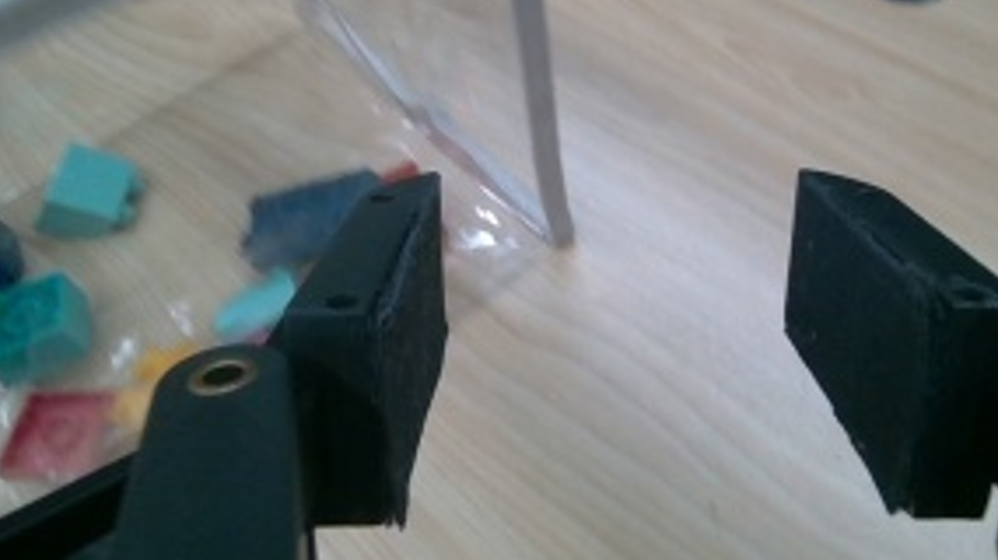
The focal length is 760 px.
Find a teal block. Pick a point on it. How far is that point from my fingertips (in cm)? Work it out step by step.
Where the fingertips would meet: at (611, 220), depth ~ 11.2 cm
Teal block: at (36, 334), depth ~ 29.7 cm
Forward = object depth - fingertip depth = 29.7 - 11.2 = 18.5 cm
Right of the fingertips ~ -21.2 cm
Down from the fingertips ~ 5.6 cm
Total distance = sqrt(forward**2 + right**2 + down**2) = sqrt(18.5**2 + (-21.2)**2 + 5.6**2) = 28.7 cm
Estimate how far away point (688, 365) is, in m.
0.29
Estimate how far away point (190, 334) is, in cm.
31.3
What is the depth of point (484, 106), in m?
0.37
